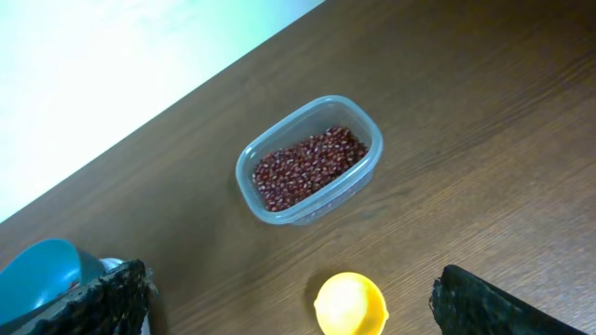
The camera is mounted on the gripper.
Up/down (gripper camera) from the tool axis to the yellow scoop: down
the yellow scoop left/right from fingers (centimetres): right: 5.2
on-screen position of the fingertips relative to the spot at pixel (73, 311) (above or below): above
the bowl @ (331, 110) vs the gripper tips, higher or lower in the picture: higher
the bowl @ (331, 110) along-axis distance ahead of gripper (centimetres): 29.0
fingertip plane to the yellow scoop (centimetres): 13.5
